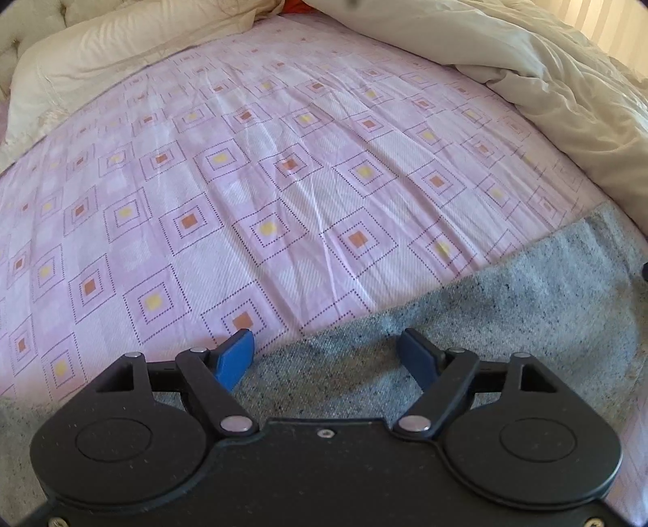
[request] Need to know how much deeper the spot at <337, 34> is than the pink patterned sheet @ <284, 183>. Answer in a sentence.
[reply] The offset in depth of the spot at <337, 34> relative to the pink patterned sheet @ <284, 183> is 18.1 cm.
[request] How far does the spot at <215, 418> lie from the point of view of this shot? Answer in a sentence.
[reply] From the lens, the spot at <215, 418> is about 6.1 cm away.
[request] How much distance separates the camera from the spot at <383, 173>? Answer in a sentence.
[reply] Measured from the camera, the spot at <383, 173> is 22.1 cm away.
[request] Distance between the spot at <337, 34> and the pink patterned sheet @ <284, 183> please
Answer in a sentence.
[reply] Between the spot at <337, 34> and the pink patterned sheet @ <284, 183>, the distance is 37.0 cm.
[request] From the camera's point of view, is the spot at <249, 509> or the spot at <235, 194> farther away? Answer in a sentence.
[reply] Seen from the camera, of the spot at <235, 194> and the spot at <249, 509> the further one is the spot at <235, 194>.
[request] When you look at this picture and think about how far things are from the camera, which would you say is nearer, the spot at <474, 162> or the spot at <469, 283>? Answer in a sentence.
[reply] Between the spot at <474, 162> and the spot at <469, 283>, the one closer to the camera is the spot at <469, 283>.
[request] What is the true 3D distance from the spot at <235, 194> to the spot at <474, 162>? Answer in a sentence.
[reply] Measured in 3D, the distance from the spot at <235, 194> to the spot at <474, 162> is 20.3 cm.
[request] need distance the spot at <383, 173> to the spot at <249, 509>
Answer in a sentence.
[reply] Measured point to point, the spot at <383, 173> and the spot at <249, 509> are 22.2 cm apart.
